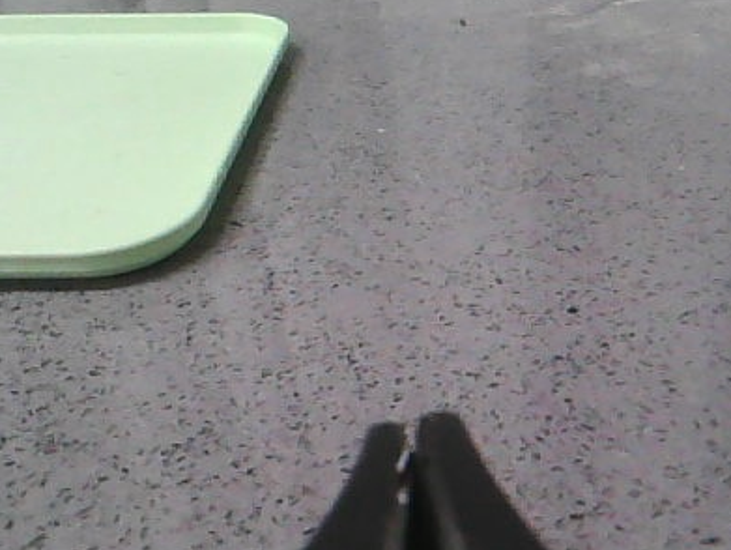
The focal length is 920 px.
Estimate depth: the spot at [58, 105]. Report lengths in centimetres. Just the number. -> 42.7
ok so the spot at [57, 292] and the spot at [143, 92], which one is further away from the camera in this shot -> spot at [143, 92]
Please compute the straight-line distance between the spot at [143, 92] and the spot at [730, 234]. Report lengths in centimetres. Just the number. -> 27.5
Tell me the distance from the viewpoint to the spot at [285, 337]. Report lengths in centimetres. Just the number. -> 26.7
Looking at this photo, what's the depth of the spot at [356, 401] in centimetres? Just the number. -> 24.1
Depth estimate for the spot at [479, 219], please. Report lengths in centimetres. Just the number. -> 32.2
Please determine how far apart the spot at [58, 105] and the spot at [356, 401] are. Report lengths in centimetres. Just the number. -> 25.6
